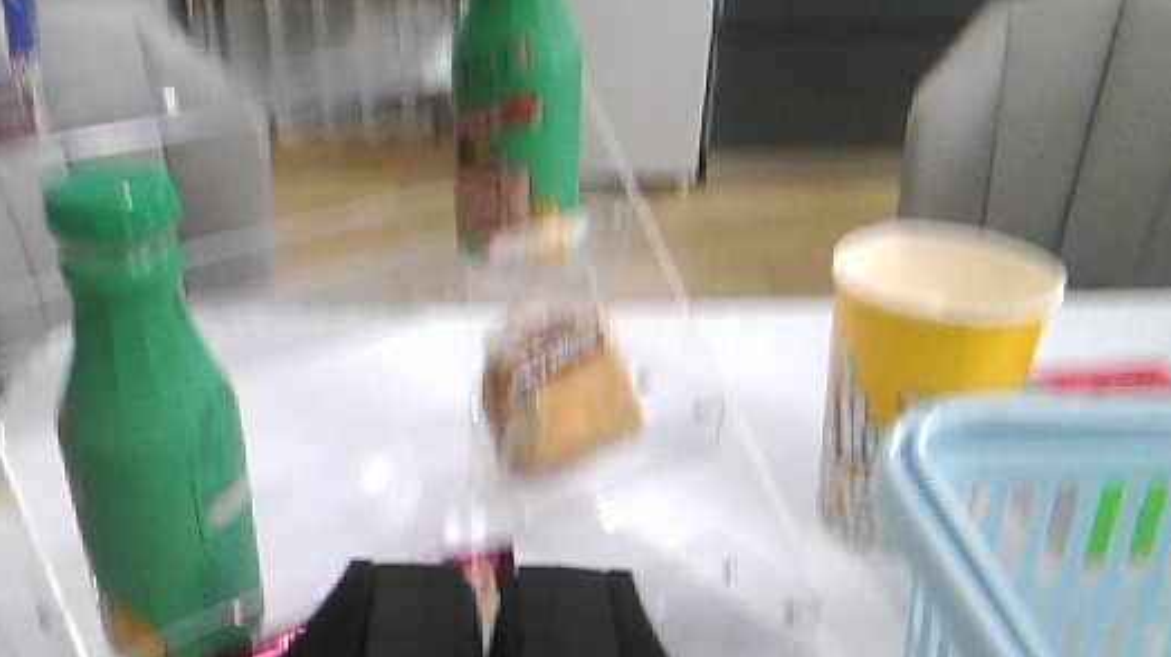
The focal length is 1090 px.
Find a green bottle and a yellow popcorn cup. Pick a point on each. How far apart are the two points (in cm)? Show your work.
Green bottle: at (148, 421), depth ≈ 38.8 cm
Yellow popcorn cup: at (928, 300), depth ≈ 59.2 cm
Difference across the image ≈ 36.1 cm
Depth difference = 59.2 − 38.8 = 20.4 cm
Distance = √(difference across the image² + depth difference²) = √(36.1² + 20.4²) = 41.5 cm
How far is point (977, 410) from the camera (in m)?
0.457
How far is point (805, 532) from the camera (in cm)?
69.2
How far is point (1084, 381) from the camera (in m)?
0.662
